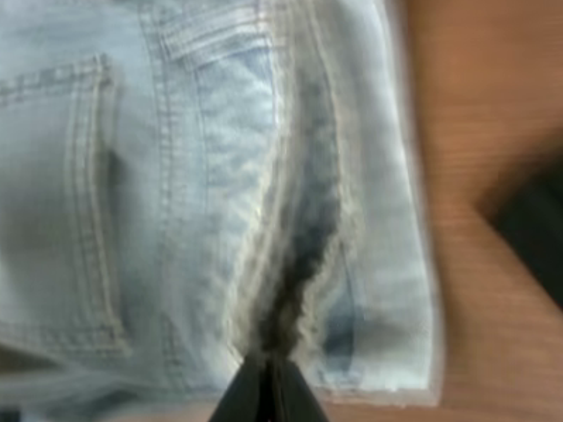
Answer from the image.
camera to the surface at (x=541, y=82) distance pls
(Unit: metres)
0.185
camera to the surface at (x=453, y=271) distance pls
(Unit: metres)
0.202
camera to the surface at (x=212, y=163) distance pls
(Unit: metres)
0.209
